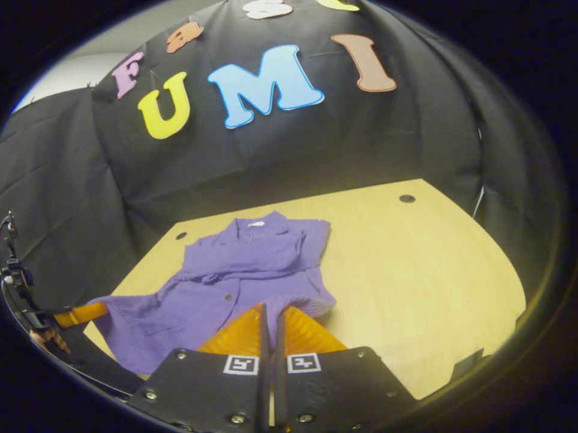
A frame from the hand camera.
Need to know if the table at (413, 282) is further from the camera than the shirt at (245, 270). True or false?
Answer:
false
The spot at pixel (336, 279) further away than the spot at pixel (147, 151)? True or false?
Answer:
false
How far is the spot at pixel (320, 88) from me, looking through this camera (centimeters)?
Answer:
The camera is 46.9 centimeters from the spot at pixel (320, 88).
Could you figure out which of the spot at pixel (304, 89) and the spot at pixel (184, 194) is farther away?
Answer:
The spot at pixel (184, 194), it's more distant.
